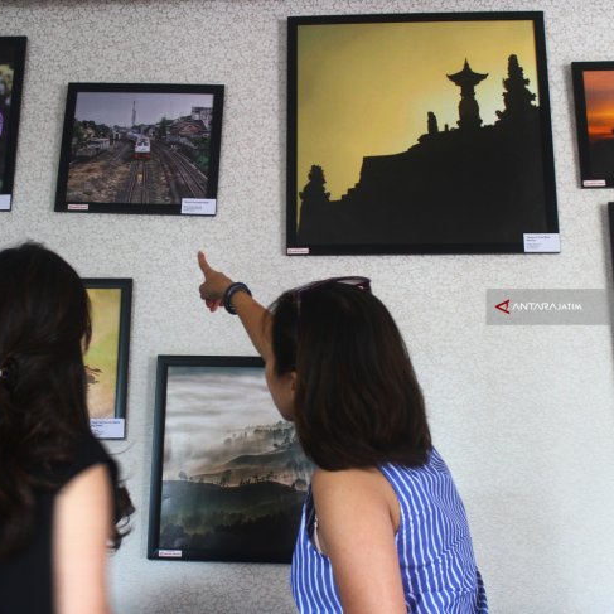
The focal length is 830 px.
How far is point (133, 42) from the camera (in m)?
2.074
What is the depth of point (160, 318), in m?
1.935
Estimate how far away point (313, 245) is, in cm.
192.7
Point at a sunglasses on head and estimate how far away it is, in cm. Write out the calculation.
Location: (333, 280)
Endpoints: (294, 290), (370, 280)
Size in the image = sqrt((370 - 294)^2 + (290 - 280)^2) = 77 px
True size ≈ 13.6 cm
Distance = focal length * true size / size in the image = 830 * 13.6 / 77 = 146.6 cm
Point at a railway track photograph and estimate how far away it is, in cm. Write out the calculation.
Location: (139, 146)
Endpoints: (61, 165), (220, 129)
Size in the image = sqrt((220 - 61)^2 + (165 - 129)^2) = 163 px
True size ≈ 39.5 cm
Distance = focal length * true size / size in the image = 830 * 39.5 / 163 = 201.1 cm
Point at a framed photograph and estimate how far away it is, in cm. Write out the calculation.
Location: (420, 134)
Endpoints: (289, 124), (551, 146)
Size in the image = sqrt((551 - 289)^2 + (146 - 124)^2) = 263 px
True size ≈ 62.1 cm
Distance = focal length * true size / size in the image = 830 * 62.1 / 263 = 196.0 cm
